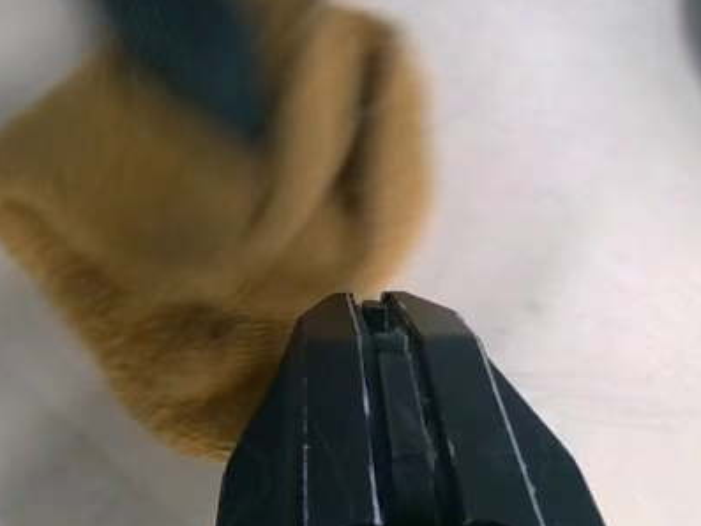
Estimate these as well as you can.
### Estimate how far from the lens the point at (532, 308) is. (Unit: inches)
Looks like 7.5in.

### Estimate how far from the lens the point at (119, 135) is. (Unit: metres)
Depth: 0.118m.

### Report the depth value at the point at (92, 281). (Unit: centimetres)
10.8cm.

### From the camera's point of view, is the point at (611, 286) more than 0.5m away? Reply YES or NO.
NO

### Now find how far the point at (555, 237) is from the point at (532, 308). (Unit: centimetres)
I'd say 2.6cm.

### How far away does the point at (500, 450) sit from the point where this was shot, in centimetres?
It's about 6.5cm away.

